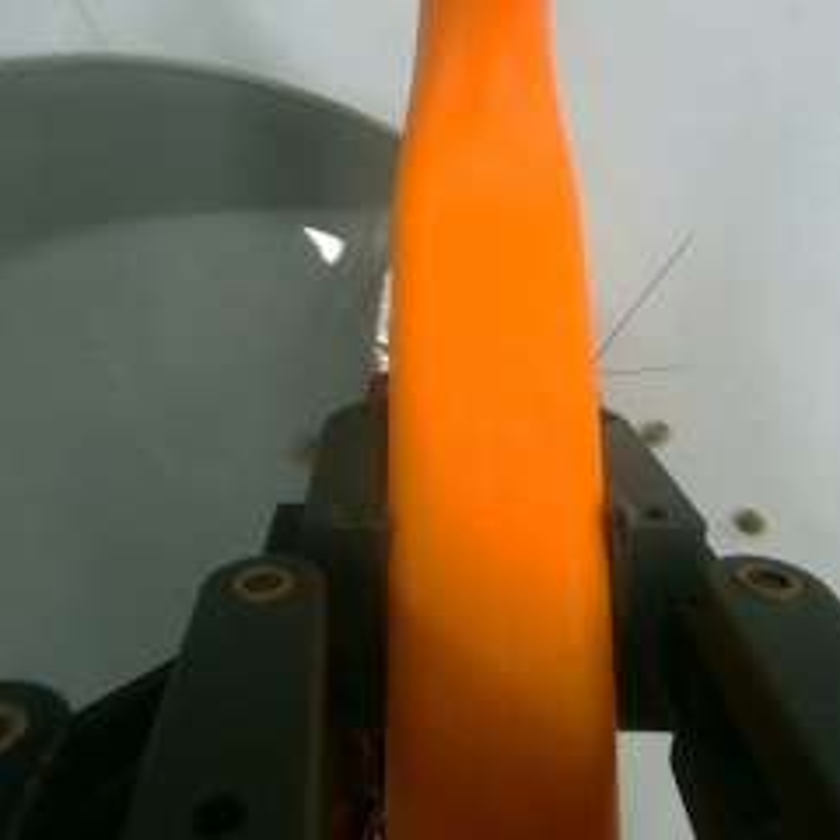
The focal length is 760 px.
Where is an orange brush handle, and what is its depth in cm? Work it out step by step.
Location: (498, 572)
Edge pixels: (393, 419), (596, 419)
Size in the image = 596 - 393 = 203 px
True size ≈ 2.2 cm
Depth = focal length × true size / size in the image = 760 × 2.2 / 203 = 8.2 cm
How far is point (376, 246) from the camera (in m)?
0.169
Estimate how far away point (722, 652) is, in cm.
6.5
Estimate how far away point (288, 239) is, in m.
0.170
